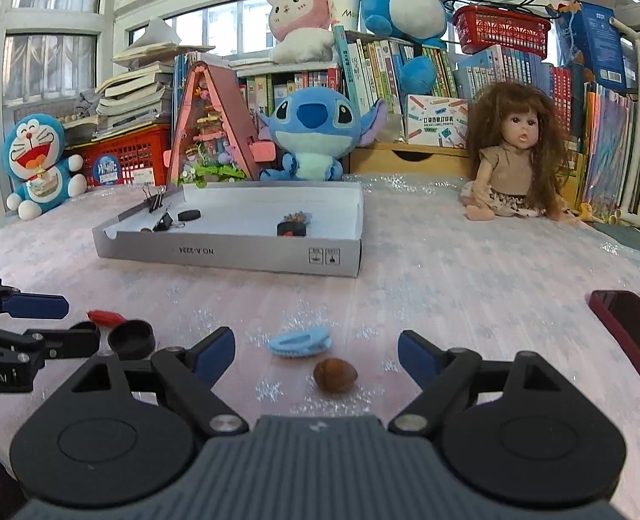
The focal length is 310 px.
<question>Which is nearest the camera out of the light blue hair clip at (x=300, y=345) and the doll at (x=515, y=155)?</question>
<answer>light blue hair clip</answer>
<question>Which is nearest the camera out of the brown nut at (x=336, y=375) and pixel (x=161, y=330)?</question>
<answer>brown nut at (x=336, y=375)</answer>
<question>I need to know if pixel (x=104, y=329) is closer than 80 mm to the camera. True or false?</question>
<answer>False</answer>
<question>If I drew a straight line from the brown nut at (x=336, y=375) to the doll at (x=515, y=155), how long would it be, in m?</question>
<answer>0.468</answer>
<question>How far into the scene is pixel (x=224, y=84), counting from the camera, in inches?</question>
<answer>18.6</answer>
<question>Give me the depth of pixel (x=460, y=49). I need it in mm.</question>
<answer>576</answer>
